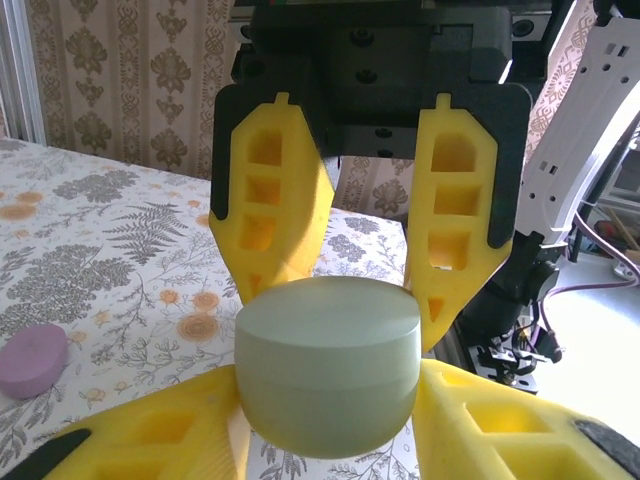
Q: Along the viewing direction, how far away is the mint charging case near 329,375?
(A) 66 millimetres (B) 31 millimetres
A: (A) 66 millimetres
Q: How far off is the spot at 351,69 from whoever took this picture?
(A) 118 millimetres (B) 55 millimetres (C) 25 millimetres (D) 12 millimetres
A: (A) 118 millimetres
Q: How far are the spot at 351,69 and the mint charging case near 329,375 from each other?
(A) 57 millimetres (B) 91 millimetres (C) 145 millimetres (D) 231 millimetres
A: (B) 91 millimetres
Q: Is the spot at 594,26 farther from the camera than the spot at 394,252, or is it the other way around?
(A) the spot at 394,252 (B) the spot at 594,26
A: (A) the spot at 394,252
